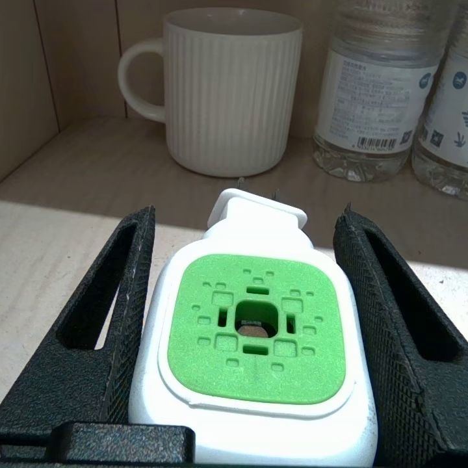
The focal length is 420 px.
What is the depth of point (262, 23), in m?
0.321
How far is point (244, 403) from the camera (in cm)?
7.3
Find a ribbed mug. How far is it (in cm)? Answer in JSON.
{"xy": [233, 91], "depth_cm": 27.8}
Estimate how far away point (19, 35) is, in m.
0.301
